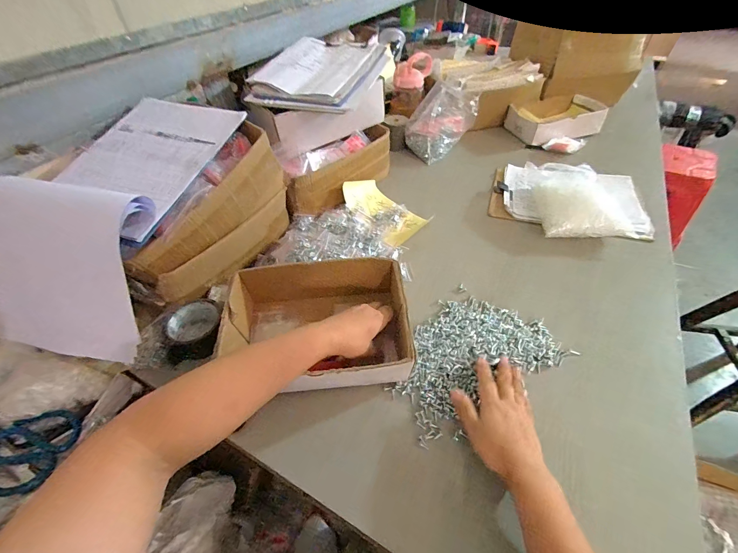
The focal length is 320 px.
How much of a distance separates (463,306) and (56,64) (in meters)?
0.792

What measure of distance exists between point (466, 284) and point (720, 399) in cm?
114.0

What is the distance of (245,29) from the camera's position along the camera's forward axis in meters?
0.789

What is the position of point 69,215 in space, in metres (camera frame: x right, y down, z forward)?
(-0.497, -0.102, 0.534)

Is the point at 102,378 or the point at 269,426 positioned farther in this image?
the point at 102,378

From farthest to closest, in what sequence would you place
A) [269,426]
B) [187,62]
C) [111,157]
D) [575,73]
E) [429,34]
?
[429,34]
[575,73]
[187,62]
[111,157]
[269,426]

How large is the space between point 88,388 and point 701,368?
6.714ft

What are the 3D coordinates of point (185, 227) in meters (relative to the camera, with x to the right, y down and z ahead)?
(-0.278, -0.074, 0.487)

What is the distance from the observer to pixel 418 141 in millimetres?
944

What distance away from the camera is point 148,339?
0.528 meters

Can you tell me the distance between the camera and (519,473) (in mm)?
335

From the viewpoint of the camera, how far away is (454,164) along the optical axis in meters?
0.933

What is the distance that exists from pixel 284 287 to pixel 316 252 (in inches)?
4.43

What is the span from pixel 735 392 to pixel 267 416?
1.424 meters

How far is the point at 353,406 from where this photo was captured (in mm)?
469

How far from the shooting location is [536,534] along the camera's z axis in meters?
0.307

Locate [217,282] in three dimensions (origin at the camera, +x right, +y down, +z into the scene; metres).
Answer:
(-0.290, 0.012, 0.617)

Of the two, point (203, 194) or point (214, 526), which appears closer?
point (203, 194)

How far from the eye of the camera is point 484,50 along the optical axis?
70.90 inches

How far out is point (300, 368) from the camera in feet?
1.219

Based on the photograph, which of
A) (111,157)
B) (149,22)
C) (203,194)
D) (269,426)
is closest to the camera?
(269,426)

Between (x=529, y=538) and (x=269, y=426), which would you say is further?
(x=269, y=426)

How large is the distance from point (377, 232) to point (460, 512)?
0.488 metres
